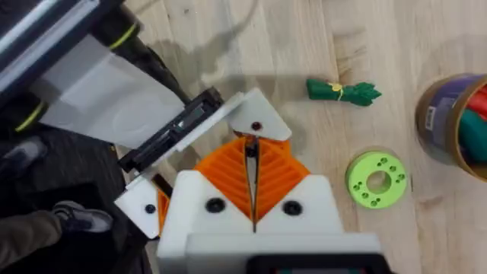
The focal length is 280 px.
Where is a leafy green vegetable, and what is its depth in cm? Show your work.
Pixel: (342, 91)
Edges: (308, 90), (380, 95)
Apparent size = sqrt((380 - 308)^2 + (95 - 90)^2) = 72 px
Actual size ≈ 10.0 cm
Depth = focal length * actual size / apparent size = 280 * 10.0 / 72 = 38.9 cm
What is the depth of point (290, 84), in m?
0.417
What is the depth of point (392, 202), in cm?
42.6
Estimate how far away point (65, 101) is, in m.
0.157
